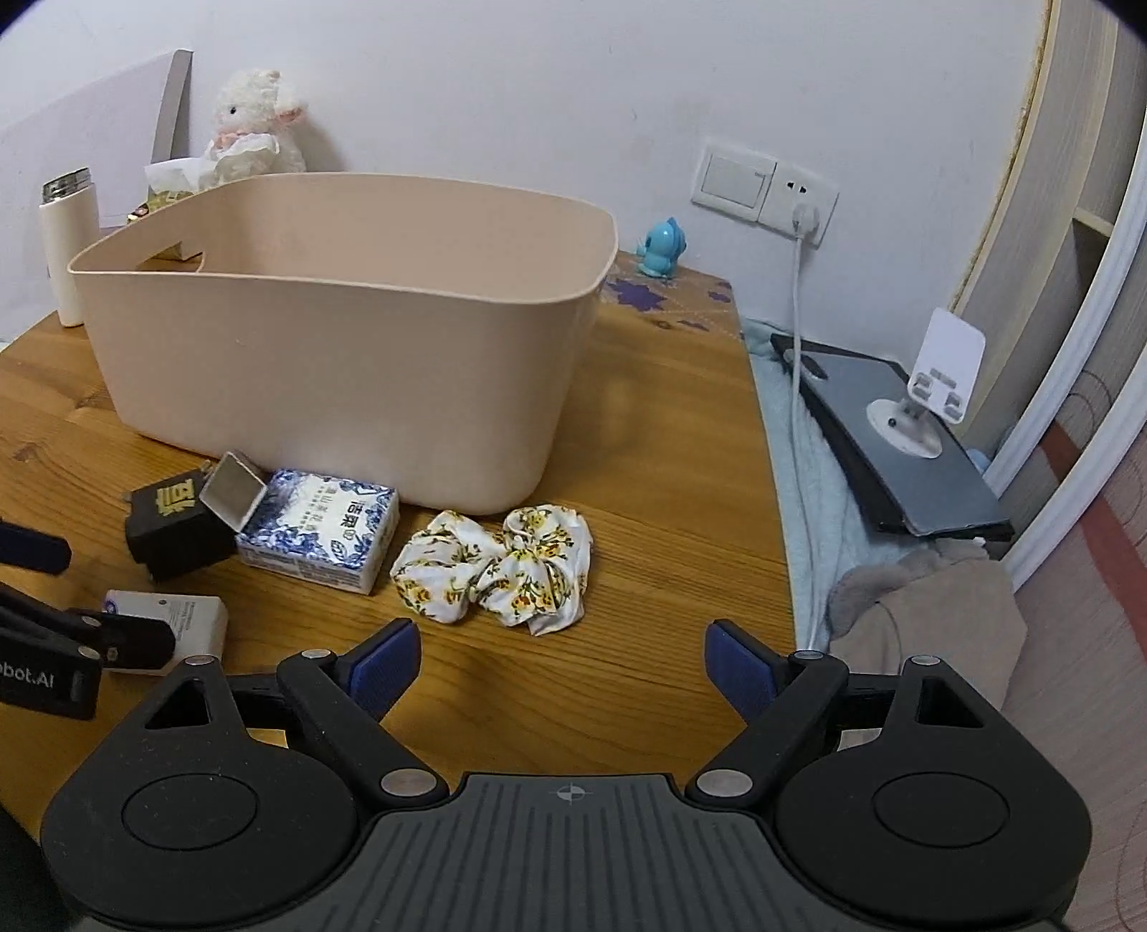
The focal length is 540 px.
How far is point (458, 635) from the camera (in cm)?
21.5
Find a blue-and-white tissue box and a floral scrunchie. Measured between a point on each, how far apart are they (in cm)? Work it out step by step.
Blue-and-white tissue box: pixel (323, 531), depth ~ 21.2 cm
Floral scrunchie: pixel (502, 567), depth ~ 21.6 cm
Offset across the image ~ 7.9 cm
Depth offset = 21.6 - 21.2 = 0.4 cm
Straight-line distance = sqrt(offset across the image**2 + depth offset**2) = sqrt(7.9**2 + 0.4**2) = 7.9 cm
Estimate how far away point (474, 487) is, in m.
0.24
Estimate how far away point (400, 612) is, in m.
0.22
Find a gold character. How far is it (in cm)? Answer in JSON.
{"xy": [175, 497], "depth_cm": 19.5}
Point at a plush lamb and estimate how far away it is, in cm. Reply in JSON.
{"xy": [255, 122], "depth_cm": 46.0}
